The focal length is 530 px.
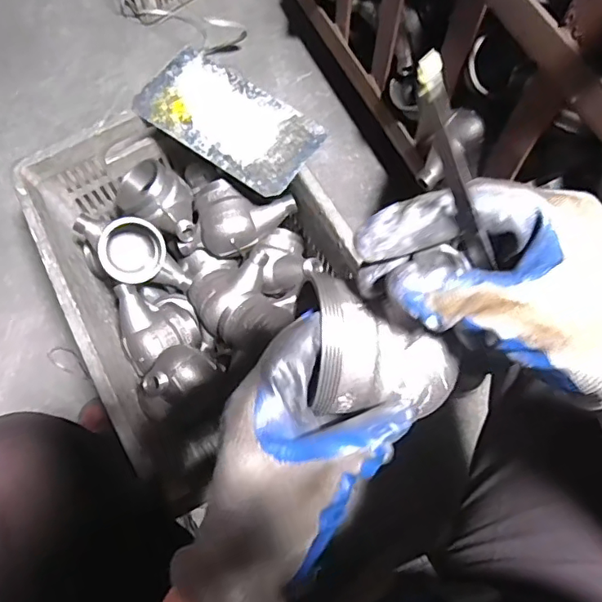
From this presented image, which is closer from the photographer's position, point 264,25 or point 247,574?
point 247,574

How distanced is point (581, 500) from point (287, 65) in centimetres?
93.1

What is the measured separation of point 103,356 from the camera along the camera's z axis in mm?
585

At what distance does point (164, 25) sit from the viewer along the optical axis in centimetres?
108.2

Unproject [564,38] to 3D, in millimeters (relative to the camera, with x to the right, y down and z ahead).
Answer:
(224, -223, 469)

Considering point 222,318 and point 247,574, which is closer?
point 247,574

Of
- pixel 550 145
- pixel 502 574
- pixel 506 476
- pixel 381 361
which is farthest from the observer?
pixel 550 145

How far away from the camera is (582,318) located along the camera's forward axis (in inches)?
8.94

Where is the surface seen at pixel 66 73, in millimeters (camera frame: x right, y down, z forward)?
(-455, -441, 1036)

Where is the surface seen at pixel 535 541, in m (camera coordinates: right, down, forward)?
(0.162, 0.167, 0.371)

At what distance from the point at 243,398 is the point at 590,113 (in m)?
0.409

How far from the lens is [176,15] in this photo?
109.2 centimetres

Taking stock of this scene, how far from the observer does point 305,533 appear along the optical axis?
0.225 metres

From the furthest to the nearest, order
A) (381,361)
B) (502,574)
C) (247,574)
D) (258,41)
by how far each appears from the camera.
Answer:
(258,41)
(502,574)
(381,361)
(247,574)

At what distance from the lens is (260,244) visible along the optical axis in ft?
2.377

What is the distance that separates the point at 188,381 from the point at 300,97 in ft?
2.169

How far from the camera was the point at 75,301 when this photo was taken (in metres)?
0.597

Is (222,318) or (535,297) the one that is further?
(222,318)

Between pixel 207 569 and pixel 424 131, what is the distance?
72.2 cm

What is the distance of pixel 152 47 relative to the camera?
41.17 inches

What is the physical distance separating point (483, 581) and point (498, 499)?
7.7 cm

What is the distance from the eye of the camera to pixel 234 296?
27.15 inches

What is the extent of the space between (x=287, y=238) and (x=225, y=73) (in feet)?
0.746
